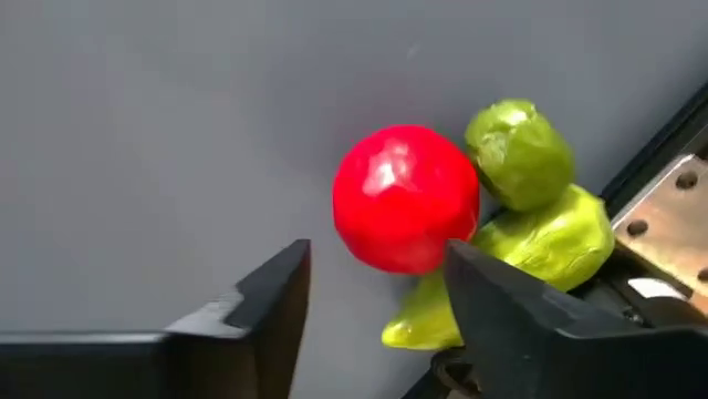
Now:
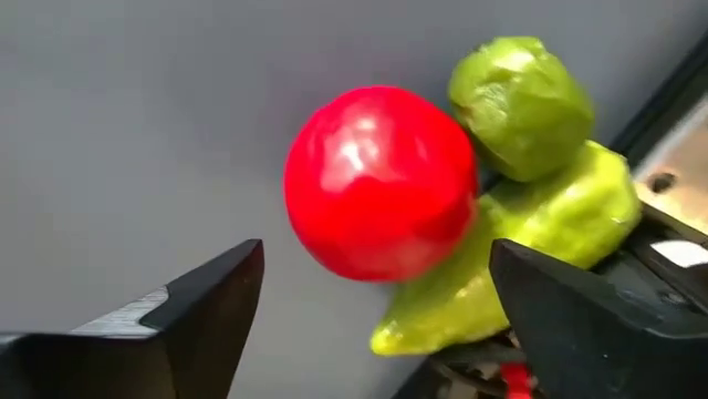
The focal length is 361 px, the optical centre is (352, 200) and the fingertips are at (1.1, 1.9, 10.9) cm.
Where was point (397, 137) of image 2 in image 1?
[421, 162]
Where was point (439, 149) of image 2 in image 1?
[451, 174]
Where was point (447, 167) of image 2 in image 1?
[455, 188]
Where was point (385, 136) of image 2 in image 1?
[413, 160]
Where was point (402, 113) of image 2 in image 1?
[426, 146]
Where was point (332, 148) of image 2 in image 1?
[375, 164]
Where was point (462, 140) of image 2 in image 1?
[470, 171]
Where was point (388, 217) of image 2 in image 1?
[411, 216]
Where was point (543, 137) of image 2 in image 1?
[532, 176]
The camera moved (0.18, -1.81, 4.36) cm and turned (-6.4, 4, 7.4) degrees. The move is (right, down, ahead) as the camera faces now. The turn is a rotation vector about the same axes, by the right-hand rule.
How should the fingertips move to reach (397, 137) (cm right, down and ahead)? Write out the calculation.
Same point in image 1: (421, 162)
Lens distortion: small
With the camera's turn undone = (421, 162) rotated by (6.4, -4, -7.4) degrees = (388, 114)
Disparity in y = 114 − 137 = -23 px
Pixels from centre = 114 − 200 = -86 px
Depth = (focal length × move down − pixels from centre × move ahead) ÷ disparity = (361 × (-1.81) − (-86) × 4.36) ÷ (-23) = (-653.41 − (-374.96)) ÷ (-23) = -278.45 ÷ (-23) = 12.1 cm
Right of the camera = (x − centre x) × depth ÷ focal length = (397 − 352) × 12.1 ÷ 361 = 1.5 cm
Down from the camera = (y − centre y) × depth ÷ focal length = (137 − 200) × 12.1 ÷ 361 = -2.1 cm
Offset = (right, down, depth) − fingertips = (1.5, -2.1, 12.1) − (1.1, 1.9, 10.9) = (0.4, -4.0, 1.2) cm
Would closing now pinch that exact spot? no
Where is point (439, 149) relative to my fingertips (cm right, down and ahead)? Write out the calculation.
Same point in image 1: (451, 174)
Lens distortion: small
With the camera's turn undone = (451, 174) rotated by (6.4, -4, -7.4) degrees = (419, 123)
Disparity in y = 123 − 149 = -26 px
Pixels from centre = 123 − 200 = -77 px
Depth = (focal length × move down − pixels from centre × move ahead) ÷ disparity = (361 × (-1.81) − (-77) × 4.36) ÷ (-26) = (-653.41 − (-335.72)) ÷ (-26) = -317.69 ÷ (-26) = 12.2 cm
Right of the camera = (x − centre x) × depth ÷ focal length = (439 − 352) × 12.2 ÷ 361 = 2.9 cm
Down from the camera = (y − centre y) × depth ÷ focal length = (149 − 200) × 12.2 ÷ 361 = -1.7 cm
Offset = (right, down, depth) − fingertips = (2.9, -1.7, 12.2) − (1.1, 1.9, 10.9) = (1.8, -3.6, 1.3) cm
Would closing now pinch that exact spot? no
